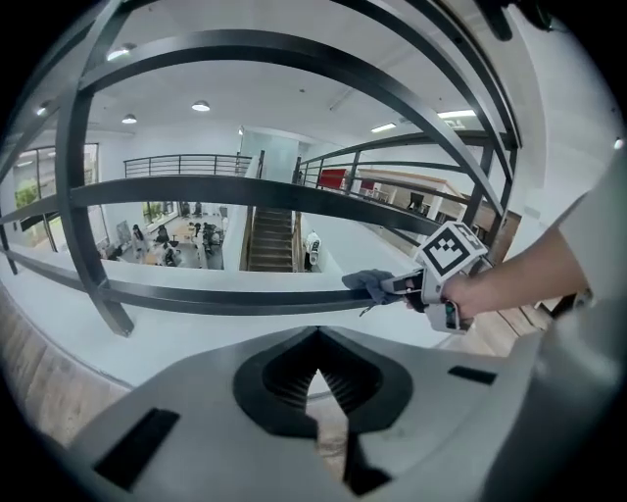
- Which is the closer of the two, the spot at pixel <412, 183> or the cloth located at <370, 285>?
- the cloth located at <370, 285>
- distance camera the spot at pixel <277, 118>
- around 4.31 m
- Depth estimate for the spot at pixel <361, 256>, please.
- around 1.32 m
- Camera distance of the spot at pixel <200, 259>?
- around 3.98 m
